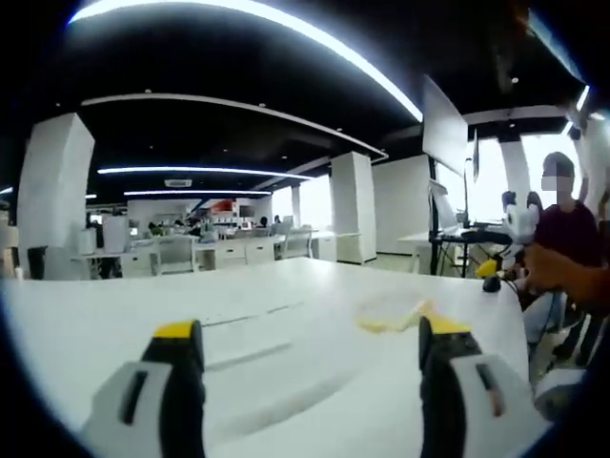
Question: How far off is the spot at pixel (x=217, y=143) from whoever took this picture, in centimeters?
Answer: The spot at pixel (x=217, y=143) sits about 349.6 cm away.

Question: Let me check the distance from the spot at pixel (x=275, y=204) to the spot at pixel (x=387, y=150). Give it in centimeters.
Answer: My estimate is 336.2 cm.

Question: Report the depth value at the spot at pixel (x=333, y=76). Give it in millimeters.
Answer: 2129 mm, roughly.

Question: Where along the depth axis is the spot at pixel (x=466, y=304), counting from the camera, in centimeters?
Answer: Looks like 36.6 cm.

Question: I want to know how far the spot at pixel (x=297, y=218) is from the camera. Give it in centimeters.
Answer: Depth: 581.9 cm.

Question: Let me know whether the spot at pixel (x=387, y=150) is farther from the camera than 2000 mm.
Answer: Yes.

